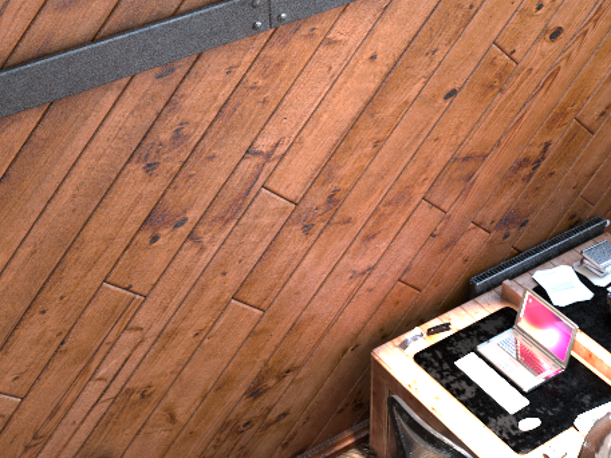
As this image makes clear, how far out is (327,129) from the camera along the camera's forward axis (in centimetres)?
531

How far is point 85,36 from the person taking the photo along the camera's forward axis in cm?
436

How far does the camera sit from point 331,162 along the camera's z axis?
17.8 ft

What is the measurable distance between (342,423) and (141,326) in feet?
5.56

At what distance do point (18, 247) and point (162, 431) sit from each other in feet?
4.70

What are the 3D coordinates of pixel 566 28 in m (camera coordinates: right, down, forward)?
(1.30, -1.00, 5.90)

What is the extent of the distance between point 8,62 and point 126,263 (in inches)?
43.9

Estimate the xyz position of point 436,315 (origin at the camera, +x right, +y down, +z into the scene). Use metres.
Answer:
(0.72, 0.48, 6.52)

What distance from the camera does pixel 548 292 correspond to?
254 inches

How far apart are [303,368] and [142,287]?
49.3 inches

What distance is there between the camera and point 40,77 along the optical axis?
4287mm

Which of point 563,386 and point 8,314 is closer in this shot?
point 8,314

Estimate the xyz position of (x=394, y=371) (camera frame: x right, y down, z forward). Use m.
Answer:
(0.45, 0.73, 6.03)

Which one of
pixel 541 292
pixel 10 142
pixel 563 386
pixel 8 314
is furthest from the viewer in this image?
pixel 541 292

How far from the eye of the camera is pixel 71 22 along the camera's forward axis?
169 inches

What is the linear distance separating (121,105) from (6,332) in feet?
3.46

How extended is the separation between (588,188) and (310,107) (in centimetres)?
226

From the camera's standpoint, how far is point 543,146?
6296 mm

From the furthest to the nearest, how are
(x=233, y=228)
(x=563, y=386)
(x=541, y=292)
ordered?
(x=541, y=292) > (x=563, y=386) > (x=233, y=228)

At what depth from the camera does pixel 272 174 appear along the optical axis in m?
5.26

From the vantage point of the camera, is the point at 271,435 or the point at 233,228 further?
the point at 271,435

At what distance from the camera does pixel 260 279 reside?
556 centimetres

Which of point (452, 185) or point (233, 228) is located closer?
point (233, 228)
